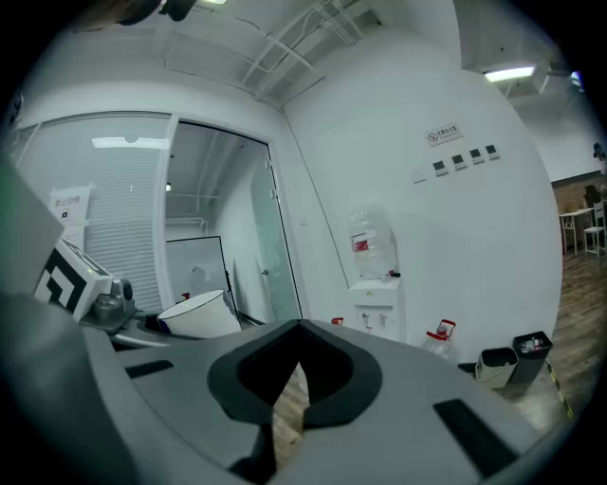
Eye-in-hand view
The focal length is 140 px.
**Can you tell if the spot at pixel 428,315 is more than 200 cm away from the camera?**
no

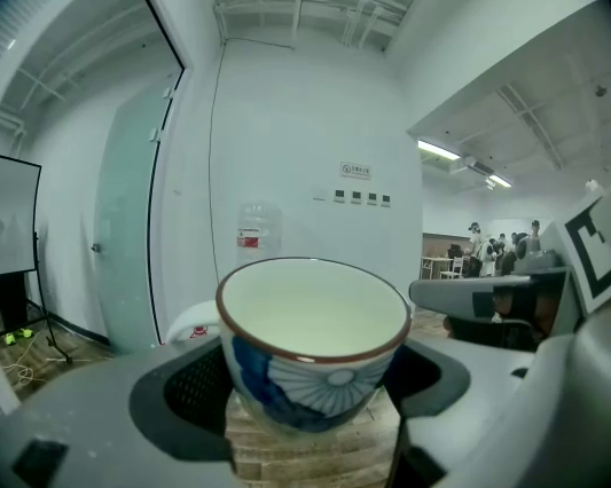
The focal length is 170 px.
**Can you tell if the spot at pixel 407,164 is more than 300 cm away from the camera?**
no

